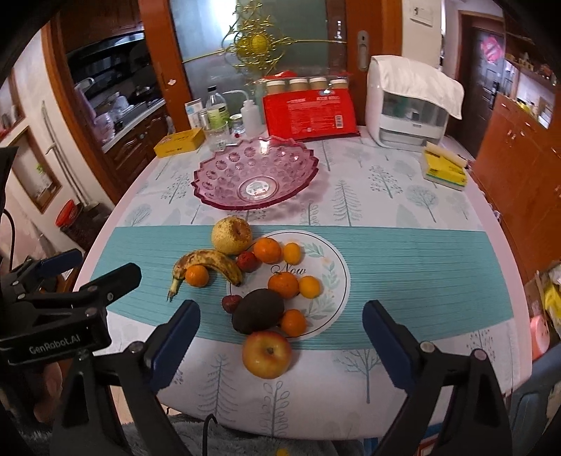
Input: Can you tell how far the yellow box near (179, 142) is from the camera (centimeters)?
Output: Depth: 64.3 cm.
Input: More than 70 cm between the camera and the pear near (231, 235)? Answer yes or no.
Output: No.
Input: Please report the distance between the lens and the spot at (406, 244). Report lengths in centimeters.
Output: Estimated at 36.5 cm.
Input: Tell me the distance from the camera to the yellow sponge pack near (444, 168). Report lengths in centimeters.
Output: The yellow sponge pack near (444, 168) sits about 42.6 cm away.
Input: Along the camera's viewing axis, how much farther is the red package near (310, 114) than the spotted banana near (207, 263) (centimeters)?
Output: Approximately 19.4 cm.
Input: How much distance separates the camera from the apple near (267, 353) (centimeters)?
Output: The camera is 23.4 cm from the apple near (267, 353).
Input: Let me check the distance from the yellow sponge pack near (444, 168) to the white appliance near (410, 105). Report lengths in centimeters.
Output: approx 20.7 cm
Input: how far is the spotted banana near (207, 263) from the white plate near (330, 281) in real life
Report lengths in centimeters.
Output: I get 21.0 cm.
